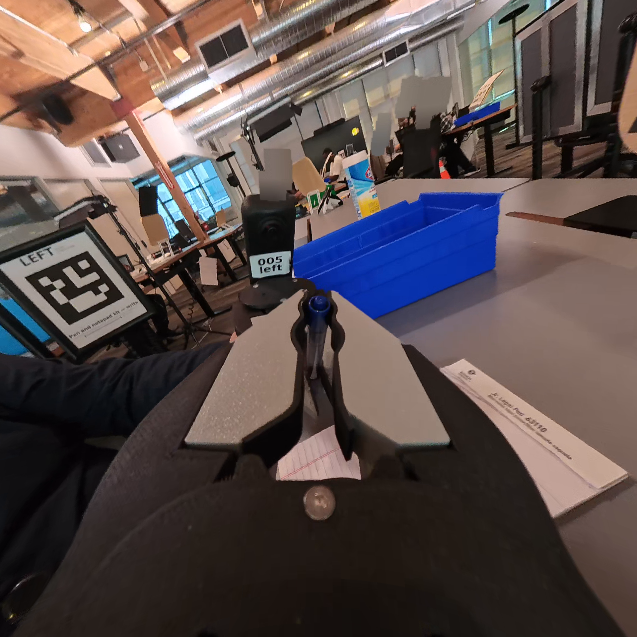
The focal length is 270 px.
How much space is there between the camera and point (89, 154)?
4529 mm

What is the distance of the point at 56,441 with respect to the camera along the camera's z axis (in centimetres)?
33.2

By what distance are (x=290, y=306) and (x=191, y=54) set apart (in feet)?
18.054

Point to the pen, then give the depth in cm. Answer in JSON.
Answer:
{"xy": [318, 305], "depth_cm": 12.9}

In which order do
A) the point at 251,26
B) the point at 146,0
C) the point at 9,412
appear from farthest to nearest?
the point at 251,26, the point at 146,0, the point at 9,412

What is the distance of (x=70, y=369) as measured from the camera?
1.240 ft

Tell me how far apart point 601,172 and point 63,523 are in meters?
3.750

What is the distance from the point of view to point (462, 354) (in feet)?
0.904

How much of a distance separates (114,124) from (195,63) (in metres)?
1.639

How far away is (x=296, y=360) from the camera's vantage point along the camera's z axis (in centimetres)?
8.8

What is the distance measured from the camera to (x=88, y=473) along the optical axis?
12.80 inches

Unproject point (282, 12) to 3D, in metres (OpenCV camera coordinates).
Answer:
(-0.451, -3.835, 3.349)

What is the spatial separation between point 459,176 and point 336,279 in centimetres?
508.0

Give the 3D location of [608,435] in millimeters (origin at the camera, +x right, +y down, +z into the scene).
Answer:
(187, 75, 172)

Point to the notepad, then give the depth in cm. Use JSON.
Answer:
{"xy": [537, 438], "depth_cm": 18.4}

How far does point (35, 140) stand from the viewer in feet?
12.354

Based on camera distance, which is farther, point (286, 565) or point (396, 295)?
point (396, 295)

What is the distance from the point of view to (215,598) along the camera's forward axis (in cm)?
3.9

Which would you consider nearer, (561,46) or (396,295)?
(396,295)
